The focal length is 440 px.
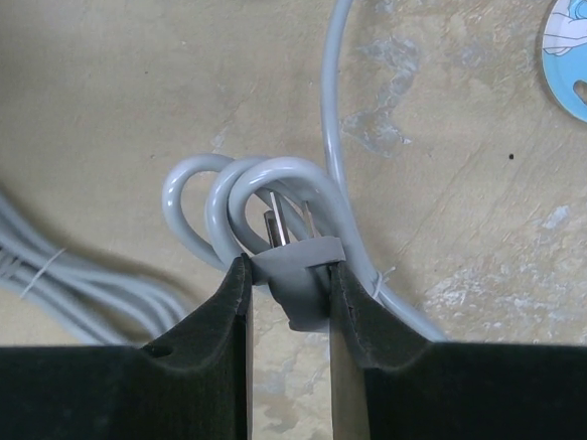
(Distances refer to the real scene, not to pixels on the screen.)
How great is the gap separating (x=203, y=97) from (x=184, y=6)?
0.04 meters

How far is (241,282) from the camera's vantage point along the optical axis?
0.384 ft

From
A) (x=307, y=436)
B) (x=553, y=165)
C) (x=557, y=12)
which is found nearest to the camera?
(x=557, y=12)

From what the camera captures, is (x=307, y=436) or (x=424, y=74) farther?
(x=307, y=436)

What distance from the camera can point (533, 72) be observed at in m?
0.22

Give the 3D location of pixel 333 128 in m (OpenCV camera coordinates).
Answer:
(0.020, -0.045, 0.217)

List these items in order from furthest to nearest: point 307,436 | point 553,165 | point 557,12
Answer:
point 307,436, point 553,165, point 557,12

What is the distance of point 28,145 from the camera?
23.8 cm

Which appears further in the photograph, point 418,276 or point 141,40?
point 418,276

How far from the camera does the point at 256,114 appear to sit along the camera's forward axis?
0.23 meters

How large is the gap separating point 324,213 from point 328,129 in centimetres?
7.0

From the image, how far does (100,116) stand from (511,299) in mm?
251

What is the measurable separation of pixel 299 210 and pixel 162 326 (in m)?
0.14

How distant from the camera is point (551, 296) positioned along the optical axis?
0.816 ft

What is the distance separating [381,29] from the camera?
21.5cm

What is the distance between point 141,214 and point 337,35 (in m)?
0.14

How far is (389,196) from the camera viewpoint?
0.24 meters

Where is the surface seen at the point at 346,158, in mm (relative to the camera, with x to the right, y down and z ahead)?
(28, -33, 233)

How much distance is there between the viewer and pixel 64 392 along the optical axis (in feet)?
0.11

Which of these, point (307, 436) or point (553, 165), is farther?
point (307, 436)

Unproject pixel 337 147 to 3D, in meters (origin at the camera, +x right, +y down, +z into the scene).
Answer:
(0.022, -0.036, 0.215)

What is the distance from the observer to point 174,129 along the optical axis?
0.23m

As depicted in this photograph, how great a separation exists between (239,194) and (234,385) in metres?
0.08
